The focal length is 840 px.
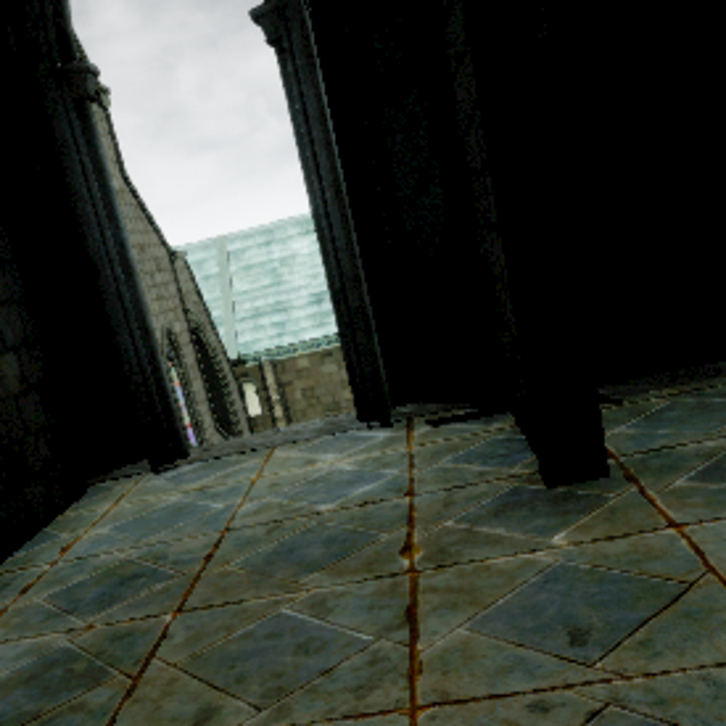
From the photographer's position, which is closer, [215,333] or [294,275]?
[215,333]

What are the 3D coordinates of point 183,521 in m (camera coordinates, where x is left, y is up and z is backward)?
(1.26, -1.11, -5.68)

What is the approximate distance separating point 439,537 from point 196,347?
2677 cm

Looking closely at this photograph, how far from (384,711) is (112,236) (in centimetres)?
541

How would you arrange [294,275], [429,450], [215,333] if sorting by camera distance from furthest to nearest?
[294,275]
[215,333]
[429,450]

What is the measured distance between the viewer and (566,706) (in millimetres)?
2639

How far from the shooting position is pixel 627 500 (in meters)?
4.35

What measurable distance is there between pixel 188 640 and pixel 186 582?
2.59ft

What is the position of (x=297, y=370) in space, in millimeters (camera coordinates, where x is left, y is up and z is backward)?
(3422, -574, -42281)

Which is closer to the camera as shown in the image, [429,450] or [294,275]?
[429,450]

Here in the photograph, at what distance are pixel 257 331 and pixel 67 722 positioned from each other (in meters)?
39.7

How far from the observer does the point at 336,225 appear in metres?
6.97

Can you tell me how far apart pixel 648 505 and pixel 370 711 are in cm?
201

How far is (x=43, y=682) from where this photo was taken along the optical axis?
11.7ft

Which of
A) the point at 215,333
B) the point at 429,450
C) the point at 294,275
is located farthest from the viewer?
the point at 294,275

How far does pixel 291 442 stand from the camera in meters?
7.91

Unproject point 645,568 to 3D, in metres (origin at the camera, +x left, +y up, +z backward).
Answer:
(-1.16, -0.87, -3.52)

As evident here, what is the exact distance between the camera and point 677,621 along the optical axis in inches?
120

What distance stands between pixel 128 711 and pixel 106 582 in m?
1.71

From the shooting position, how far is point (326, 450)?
685 cm

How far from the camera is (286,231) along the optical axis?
45.0 meters

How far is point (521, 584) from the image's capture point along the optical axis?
3603 millimetres
